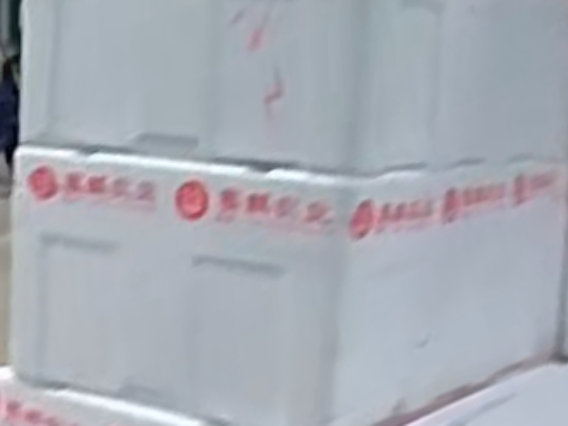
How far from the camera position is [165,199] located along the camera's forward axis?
53.73 inches

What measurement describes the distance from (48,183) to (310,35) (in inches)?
13.97

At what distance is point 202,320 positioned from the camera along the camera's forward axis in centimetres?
134.9

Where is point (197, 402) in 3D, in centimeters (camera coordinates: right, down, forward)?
(-8.9, 19.5, 136.4)

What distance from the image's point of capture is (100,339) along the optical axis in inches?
56.17

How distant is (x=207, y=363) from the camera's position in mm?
1353

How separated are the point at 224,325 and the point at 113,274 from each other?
15.0 centimetres

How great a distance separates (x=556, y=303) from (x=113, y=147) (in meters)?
0.695

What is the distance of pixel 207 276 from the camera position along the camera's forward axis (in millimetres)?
1343

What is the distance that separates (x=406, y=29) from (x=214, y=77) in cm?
19.7

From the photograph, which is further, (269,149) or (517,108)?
(517,108)

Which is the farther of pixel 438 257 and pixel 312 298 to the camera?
pixel 438 257

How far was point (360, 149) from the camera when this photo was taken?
1.272 m

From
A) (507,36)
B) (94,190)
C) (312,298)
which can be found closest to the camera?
(312,298)

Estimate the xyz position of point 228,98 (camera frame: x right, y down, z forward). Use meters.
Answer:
(-0.056, -0.115, 1.330)

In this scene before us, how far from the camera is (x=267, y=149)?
1.312 m

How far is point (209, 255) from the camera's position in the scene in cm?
134.5

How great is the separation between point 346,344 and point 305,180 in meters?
0.167

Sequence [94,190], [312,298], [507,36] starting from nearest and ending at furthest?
1. [312,298]
2. [94,190]
3. [507,36]

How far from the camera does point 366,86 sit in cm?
127.0

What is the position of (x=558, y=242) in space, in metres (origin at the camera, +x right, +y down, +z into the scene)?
(0.361, 0.038, 1.790)

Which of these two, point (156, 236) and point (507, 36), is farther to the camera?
point (507, 36)

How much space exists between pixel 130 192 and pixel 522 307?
620 mm
